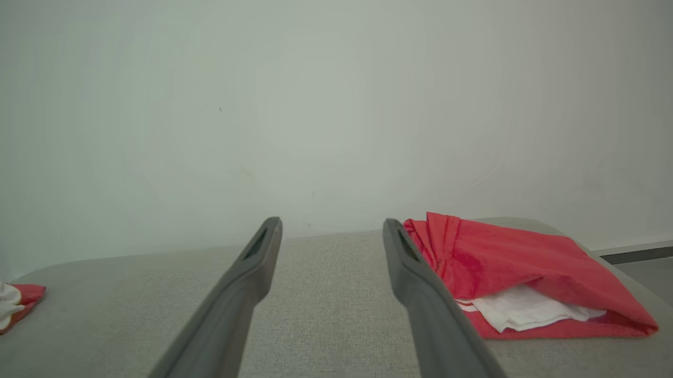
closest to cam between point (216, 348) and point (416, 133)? Should be point (216, 348).
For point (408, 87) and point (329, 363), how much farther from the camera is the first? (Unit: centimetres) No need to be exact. 35 cm behind.
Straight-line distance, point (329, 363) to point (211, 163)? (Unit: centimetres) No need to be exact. roughly 59 cm
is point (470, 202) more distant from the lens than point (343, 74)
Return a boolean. True
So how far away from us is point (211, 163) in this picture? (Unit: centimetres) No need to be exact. 67 cm from the camera.
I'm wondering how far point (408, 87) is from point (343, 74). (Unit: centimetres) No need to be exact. I get 15 cm.
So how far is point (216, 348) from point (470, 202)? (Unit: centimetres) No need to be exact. About 72 cm.
